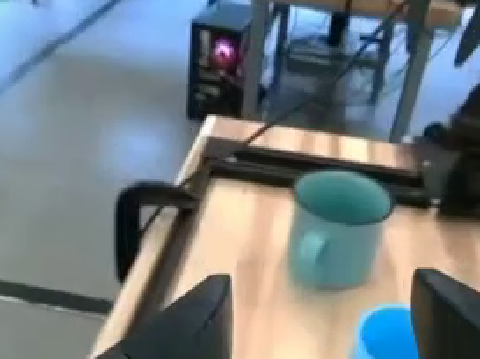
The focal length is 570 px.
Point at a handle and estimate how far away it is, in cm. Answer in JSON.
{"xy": [150, 192], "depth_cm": 68.1}
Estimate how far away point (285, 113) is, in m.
2.767
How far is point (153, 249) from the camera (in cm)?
63.8
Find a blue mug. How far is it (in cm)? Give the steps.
Location: (345, 203)
Edges: (335, 288), (346, 172)
Apparent span = √((346 − 335)² + (288 − 172)²) = 117 px
Physical span ≈ 13.2 cm
Distance = focal length × physical span ÷ apparent span = 570 × 13.2 ÷ 117 = 64.3 cm
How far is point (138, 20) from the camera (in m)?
4.049
